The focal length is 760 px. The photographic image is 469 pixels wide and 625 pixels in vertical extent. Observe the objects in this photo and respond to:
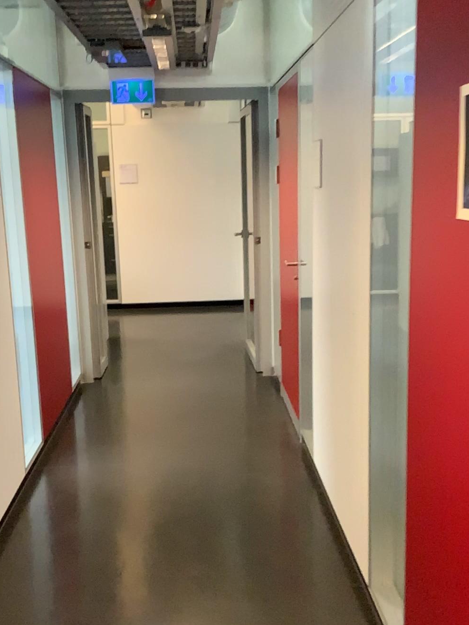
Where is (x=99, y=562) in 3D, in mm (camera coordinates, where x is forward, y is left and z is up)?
(3137, 561, -1036)

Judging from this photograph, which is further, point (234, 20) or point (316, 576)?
point (234, 20)

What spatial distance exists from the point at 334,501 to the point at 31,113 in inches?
105

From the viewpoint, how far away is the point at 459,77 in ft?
5.34

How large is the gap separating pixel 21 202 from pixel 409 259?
261 cm

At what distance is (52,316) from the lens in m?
4.62

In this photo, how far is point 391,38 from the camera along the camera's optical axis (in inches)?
93.6

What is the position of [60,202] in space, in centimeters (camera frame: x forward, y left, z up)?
(485, 111, 70)

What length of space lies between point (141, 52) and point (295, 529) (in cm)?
297

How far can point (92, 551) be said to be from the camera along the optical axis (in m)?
3.23

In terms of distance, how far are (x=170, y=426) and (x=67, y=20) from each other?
2.43 meters

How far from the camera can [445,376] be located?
183 centimetres

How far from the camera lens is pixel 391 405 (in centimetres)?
249

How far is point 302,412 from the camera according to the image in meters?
4.36

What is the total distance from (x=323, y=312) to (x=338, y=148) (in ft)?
2.44

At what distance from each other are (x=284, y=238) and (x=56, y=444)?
6.01 feet

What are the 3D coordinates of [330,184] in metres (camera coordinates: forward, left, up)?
(3.01, -0.38, 0.50)

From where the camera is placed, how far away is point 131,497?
3.75 meters

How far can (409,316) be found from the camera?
2.01 meters
